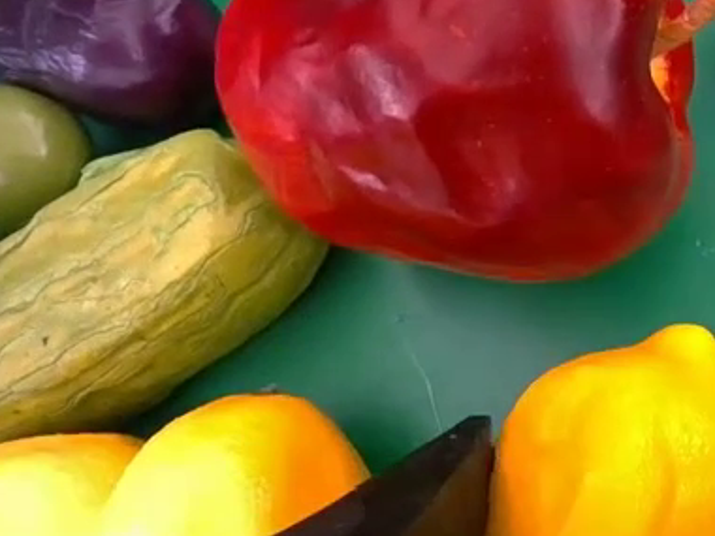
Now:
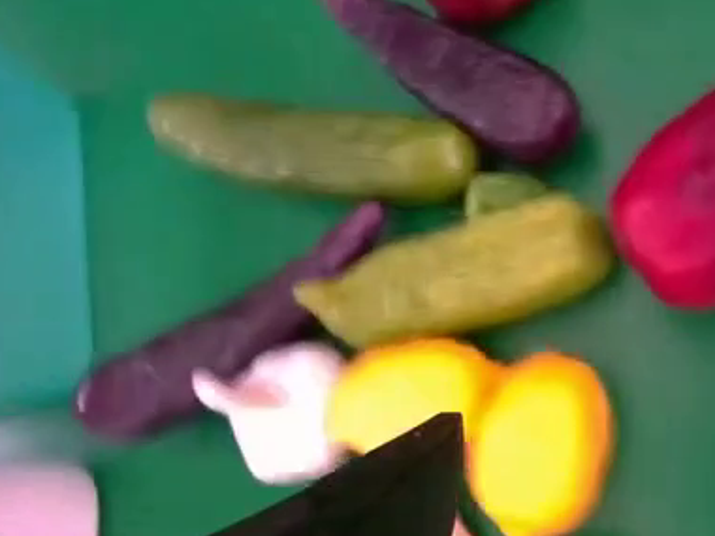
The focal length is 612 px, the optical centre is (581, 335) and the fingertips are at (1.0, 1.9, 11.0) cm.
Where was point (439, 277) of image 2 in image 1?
out of view
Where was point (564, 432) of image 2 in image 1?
[222, 511]
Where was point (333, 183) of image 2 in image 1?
out of view
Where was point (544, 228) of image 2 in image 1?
[161, 184]
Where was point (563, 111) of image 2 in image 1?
[181, 16]
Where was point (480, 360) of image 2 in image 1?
[110, 447]
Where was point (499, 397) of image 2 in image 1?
[113, 493]
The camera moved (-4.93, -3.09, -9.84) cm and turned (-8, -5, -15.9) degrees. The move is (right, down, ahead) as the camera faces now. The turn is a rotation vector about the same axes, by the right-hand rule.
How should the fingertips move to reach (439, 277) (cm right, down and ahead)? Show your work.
Match in image 1: out of view, so can't triangulate
Estimated depth ~ 22.9 cm
Right of the camera = (x - centre x) * depth / focal length = (439 - 581) * 22.9 / 612 = -5.3 cm
Down from the camera = (y - centre y) * depth / focal length = (277 - 335) * 22.9 / 612 = -2.2 cm
From the fingertips = (right, down, depth) - fingertips = (-5.3, -2.2, 22.9) - (1.0, 1.9, 11.0) = (-6.3, -4.1, 11.9) cm
If I closed now, would that point be between the fingertips? no
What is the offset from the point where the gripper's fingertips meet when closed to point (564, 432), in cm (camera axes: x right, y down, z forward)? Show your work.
Match in image 1: (222, 511)
Lens distortion: small
Corrected for the turn = (222, 511) rotated by (8, 5, 15.9) degrees = (275, 326)
Parallax in x = 275 - 564 = -289 px
Pixels from centre = 275 - 581 = -306 px
Depth = (focal length * move right - pixels from centre * move ahead) / parallax = (612 * (-4.93) - (-306) * (-9.84)) / (-289) = (-3017.16 - 3011.04) / (-289) = -6028.2 / (-289) = 20.9 cm
Right of the camera = (x - centre x) * depth / focal length = (564 - 581) * 20.9 / 612 = -0.6 cm
Down from the camera = (y - centre y) * depth / focal length = (432 - 335) * 20.9 / 612 = 3.3 cm
From the fingertips = (right, down, depth) - fingertips = (-0.6, 3.3, 20.9) - (1.0, 1.9, 11.0) = (-1.6, 1.4, 9.9) cm
If I closed now, would that point be between the fingertips? no
